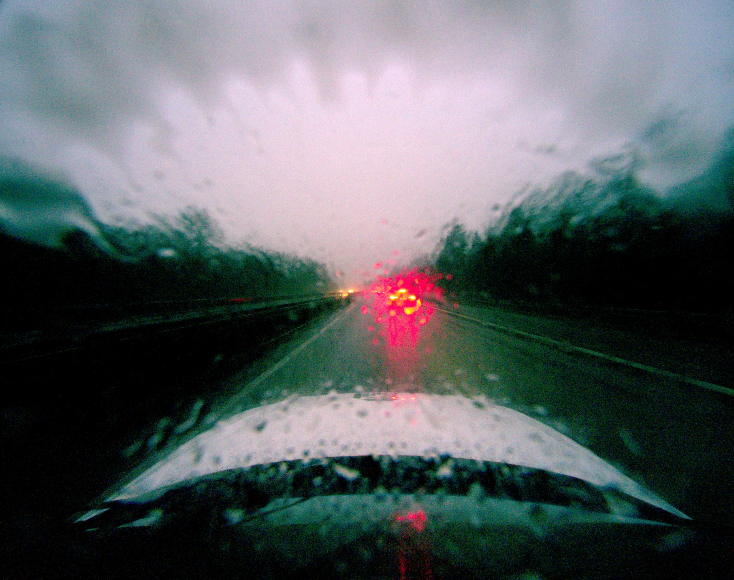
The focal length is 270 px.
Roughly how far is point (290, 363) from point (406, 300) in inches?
504

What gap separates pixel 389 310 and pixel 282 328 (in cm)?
934

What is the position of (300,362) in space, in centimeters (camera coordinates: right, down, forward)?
(-162, 164, 616)

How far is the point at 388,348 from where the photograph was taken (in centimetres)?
733

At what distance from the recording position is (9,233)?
2049 cm

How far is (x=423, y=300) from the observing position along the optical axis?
17897 millimetres

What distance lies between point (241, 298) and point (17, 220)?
2951 centimetres

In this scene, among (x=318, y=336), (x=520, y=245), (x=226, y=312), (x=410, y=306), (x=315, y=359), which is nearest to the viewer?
(x=315, y=359)

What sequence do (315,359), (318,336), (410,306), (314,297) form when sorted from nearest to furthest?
(315,359)
(318,336)
(410,306)
(314,297)

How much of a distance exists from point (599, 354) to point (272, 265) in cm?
1087

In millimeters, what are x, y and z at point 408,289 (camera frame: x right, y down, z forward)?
(2378, 70, 18017)

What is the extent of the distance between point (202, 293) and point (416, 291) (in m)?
41.7

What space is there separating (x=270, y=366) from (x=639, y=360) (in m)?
7.69

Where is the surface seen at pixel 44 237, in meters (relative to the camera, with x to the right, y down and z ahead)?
(-28.02, -4.32, 23.49)

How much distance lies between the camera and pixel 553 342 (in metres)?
7.91

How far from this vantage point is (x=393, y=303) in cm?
1806

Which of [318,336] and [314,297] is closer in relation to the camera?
[318,336]

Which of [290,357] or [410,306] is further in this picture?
[410,306]

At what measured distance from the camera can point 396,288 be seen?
18198 millimetres

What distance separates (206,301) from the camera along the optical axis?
6637 mm

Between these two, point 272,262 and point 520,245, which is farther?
point 520,245

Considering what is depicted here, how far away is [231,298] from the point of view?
7.93 meters

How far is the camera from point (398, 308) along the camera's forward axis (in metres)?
18.0
